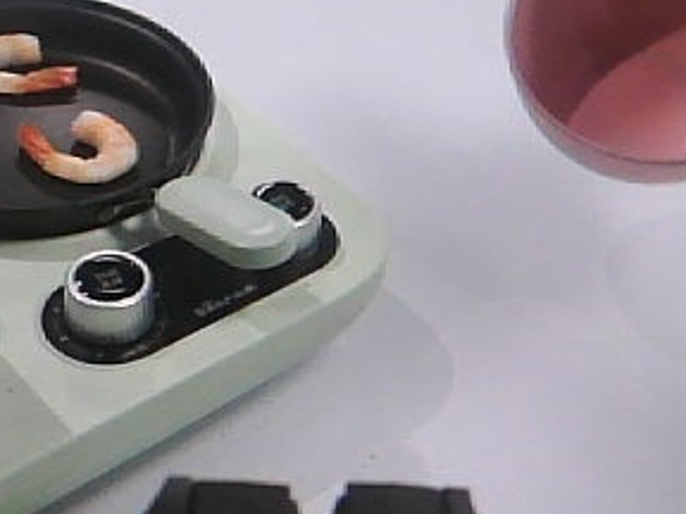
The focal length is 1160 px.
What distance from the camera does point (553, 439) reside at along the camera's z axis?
1.670 ft

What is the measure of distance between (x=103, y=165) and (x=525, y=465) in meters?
0.224

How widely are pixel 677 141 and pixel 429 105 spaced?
18.8 cm

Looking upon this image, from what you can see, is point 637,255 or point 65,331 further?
point 637,255

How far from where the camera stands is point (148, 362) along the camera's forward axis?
0.431 metres

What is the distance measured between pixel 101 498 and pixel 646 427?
0.240 meters

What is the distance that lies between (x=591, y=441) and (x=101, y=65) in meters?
0.295

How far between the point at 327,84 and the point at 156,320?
0.941 ft

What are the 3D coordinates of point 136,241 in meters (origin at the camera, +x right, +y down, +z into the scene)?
(-0.085, -0.006, 0.483)

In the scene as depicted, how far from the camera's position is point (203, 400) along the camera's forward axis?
449 mm

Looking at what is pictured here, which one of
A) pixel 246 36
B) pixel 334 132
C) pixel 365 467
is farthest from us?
pixel 246 36

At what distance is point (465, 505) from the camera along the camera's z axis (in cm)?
10.8

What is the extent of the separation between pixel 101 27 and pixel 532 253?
0.800ft

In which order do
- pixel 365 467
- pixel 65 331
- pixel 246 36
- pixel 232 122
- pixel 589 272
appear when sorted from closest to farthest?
pixel 65 331, pixel 365 467, pixel 232 122, pixel 589 272, pixel 246 36

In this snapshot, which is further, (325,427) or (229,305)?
(325,427)

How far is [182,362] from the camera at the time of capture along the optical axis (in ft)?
1.425

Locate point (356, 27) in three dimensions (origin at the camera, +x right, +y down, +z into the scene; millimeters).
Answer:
(8, -146, 749)

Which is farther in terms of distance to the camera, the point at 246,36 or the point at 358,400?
the point at 246,36

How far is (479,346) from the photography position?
0.546 m

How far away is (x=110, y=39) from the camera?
577mm

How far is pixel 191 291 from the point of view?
1.513 feet

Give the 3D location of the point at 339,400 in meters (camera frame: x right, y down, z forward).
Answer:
(-0.002, 0.063, 0.509)

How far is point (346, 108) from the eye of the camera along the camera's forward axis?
0.678 m
